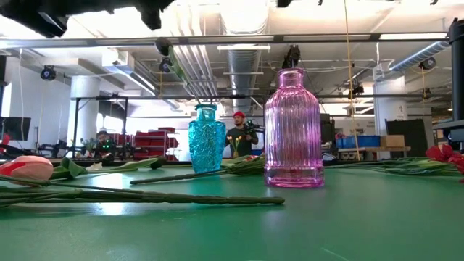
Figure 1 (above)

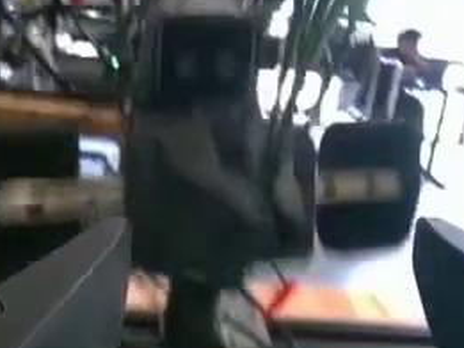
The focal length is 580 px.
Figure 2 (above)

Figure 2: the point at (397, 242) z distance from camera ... 26.2 centimeters
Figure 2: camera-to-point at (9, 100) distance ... 156.9 centimeters
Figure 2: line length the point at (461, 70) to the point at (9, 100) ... 355.7 centimeters
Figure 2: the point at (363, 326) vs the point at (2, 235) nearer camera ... the point at (2, 235)
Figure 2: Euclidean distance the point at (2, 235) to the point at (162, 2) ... 11.5 centimeters
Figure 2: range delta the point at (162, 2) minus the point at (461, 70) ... -398.1 centimeters
